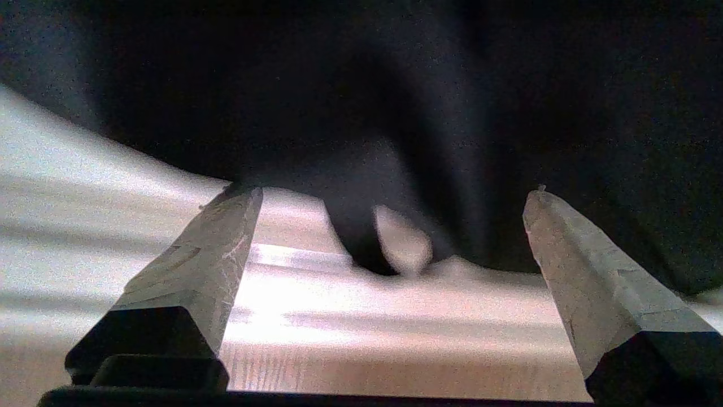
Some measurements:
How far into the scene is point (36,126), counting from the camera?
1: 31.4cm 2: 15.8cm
2
